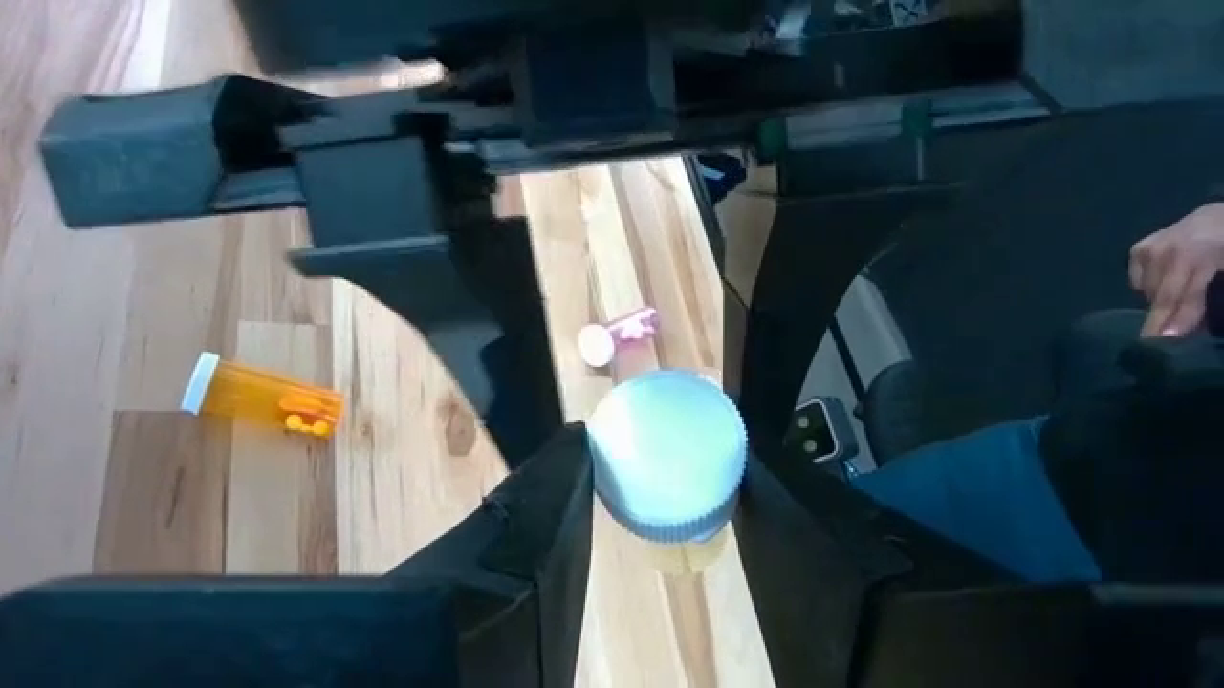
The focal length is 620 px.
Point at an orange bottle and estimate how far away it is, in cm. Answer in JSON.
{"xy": [264, 396], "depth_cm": 28.5}
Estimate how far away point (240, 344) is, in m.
0.300
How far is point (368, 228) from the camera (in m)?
0.114
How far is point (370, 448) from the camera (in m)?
0.312
